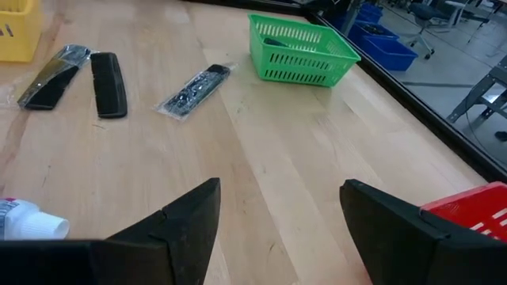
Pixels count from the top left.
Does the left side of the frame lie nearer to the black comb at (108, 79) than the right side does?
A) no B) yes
B) yes
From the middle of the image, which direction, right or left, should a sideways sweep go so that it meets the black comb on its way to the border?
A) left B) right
A) left
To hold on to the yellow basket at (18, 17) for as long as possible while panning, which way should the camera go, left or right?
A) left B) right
A) left
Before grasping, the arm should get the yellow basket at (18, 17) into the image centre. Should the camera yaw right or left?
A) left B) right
A) left
